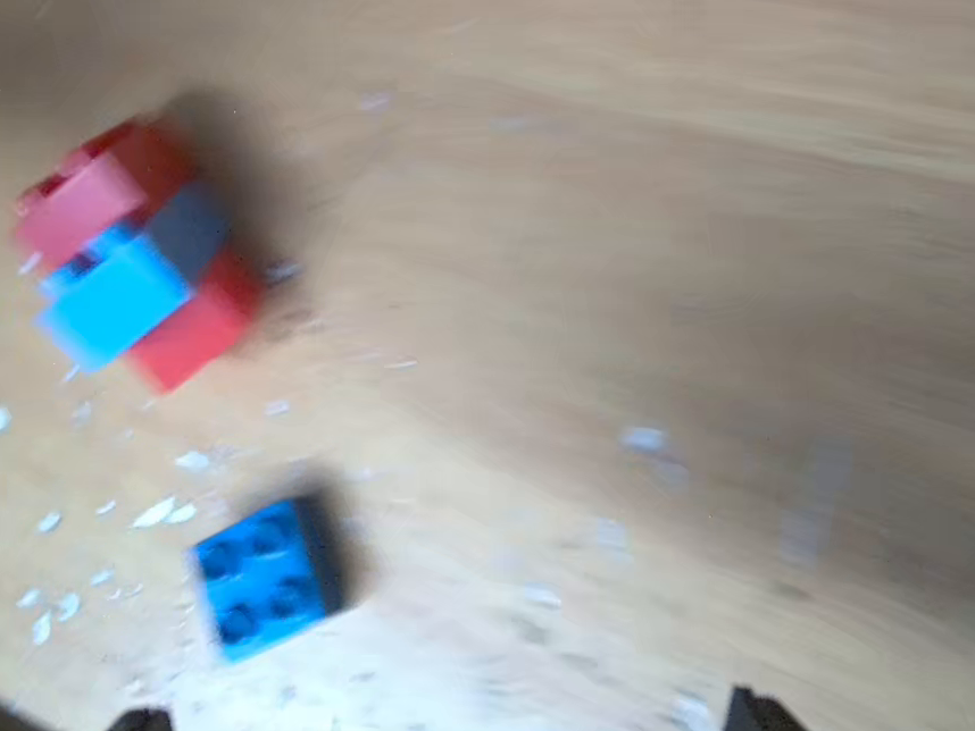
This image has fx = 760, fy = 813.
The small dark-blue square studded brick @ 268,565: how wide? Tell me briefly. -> Roughly 3.6 cm.
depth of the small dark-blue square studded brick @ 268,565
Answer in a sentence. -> The camera is 20.2 cm from the small dark-blue square studded brick @ 268,565.
